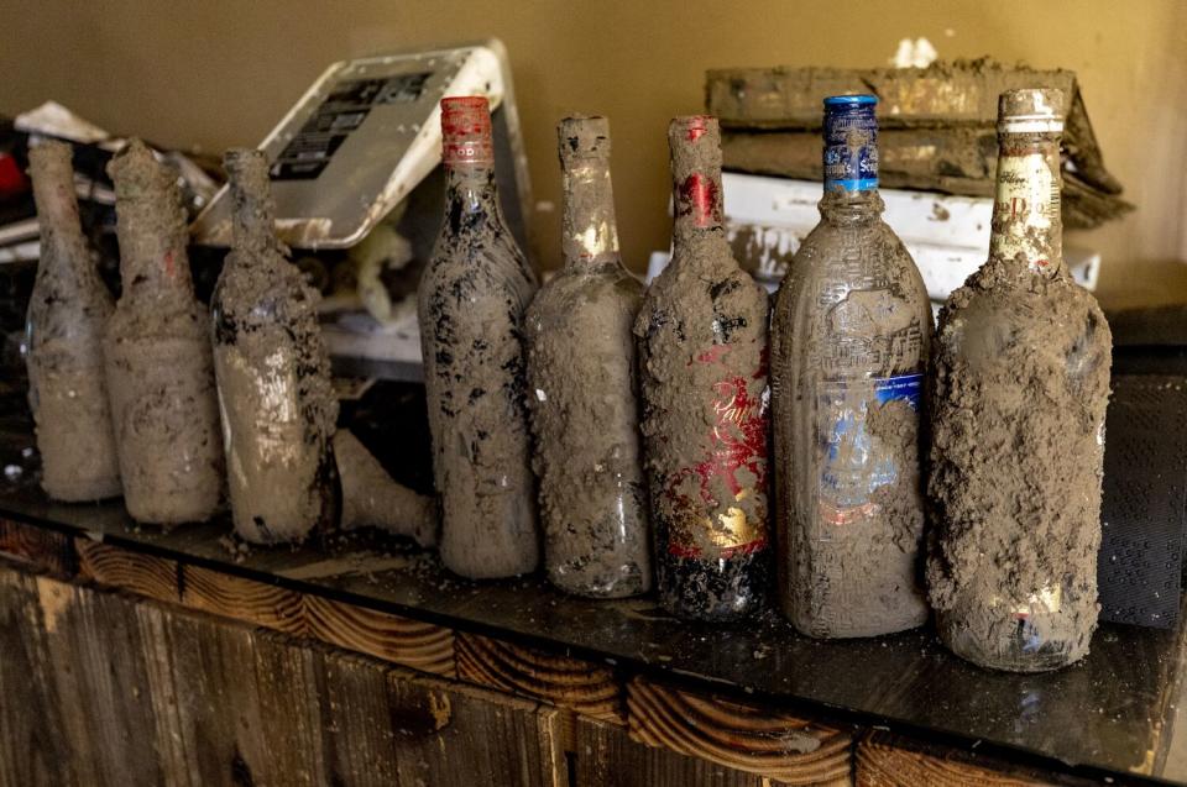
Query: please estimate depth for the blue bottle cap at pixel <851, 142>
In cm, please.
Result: It's roughly 92.5 centimetres from the lens.
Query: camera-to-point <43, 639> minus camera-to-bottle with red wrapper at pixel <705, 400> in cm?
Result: Point <43, 639> sits 28.2 centimetres further back.
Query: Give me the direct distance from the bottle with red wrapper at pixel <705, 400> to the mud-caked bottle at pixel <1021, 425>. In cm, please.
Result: Somewhere around 18.2 centimetres.
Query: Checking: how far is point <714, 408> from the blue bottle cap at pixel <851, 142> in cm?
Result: Close to 17.3 centimetres.
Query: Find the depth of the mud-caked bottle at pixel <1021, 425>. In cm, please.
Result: That's 90.1 centimetres.
